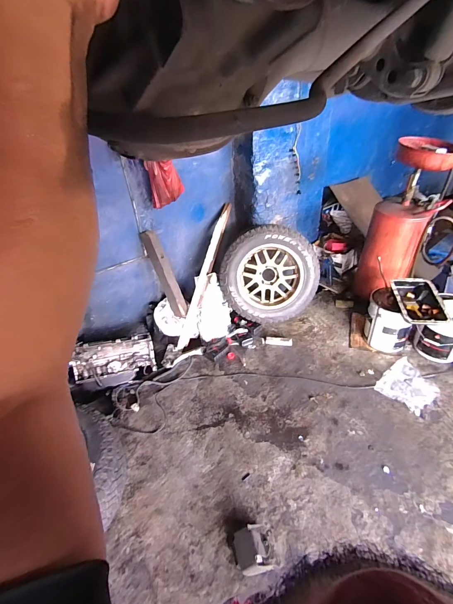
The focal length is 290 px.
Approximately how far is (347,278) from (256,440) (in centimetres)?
181.9

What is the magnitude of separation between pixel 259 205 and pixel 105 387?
5.397 ft

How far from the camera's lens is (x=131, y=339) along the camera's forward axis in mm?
2005

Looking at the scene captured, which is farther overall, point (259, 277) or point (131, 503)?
point (259, 277)

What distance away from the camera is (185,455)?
153.1 centimetres

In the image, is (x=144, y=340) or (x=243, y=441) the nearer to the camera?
(x=243, y=441)

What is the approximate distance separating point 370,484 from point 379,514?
11.6 centimetres

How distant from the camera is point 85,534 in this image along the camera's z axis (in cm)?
15.6

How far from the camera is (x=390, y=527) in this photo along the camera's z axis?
3.964ft

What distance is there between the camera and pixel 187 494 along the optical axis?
1386mm

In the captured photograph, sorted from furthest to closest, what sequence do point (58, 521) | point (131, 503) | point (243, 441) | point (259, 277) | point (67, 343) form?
point (259, 277) > point (243, 441) > point (131, 503) > point (67, 343) > point (58, 521)

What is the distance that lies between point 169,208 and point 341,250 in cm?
162.0

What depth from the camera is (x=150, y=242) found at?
2022mm

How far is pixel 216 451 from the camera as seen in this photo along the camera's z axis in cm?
154.6

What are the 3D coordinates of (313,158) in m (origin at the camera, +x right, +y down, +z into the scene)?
(0.694, -1.148, 2.337)

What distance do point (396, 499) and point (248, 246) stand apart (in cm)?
162.3

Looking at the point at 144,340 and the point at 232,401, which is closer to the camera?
the point at 232,401

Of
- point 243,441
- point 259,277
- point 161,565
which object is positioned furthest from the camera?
point 259,277

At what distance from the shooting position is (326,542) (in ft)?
3.79

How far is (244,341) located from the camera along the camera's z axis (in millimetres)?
2156

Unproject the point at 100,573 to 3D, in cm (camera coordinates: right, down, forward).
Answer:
(-6.7, 14.5, 15.6)

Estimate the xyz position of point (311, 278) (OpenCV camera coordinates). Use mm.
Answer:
(614, -173, 2117)

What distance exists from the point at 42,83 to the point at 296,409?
70.36 inches
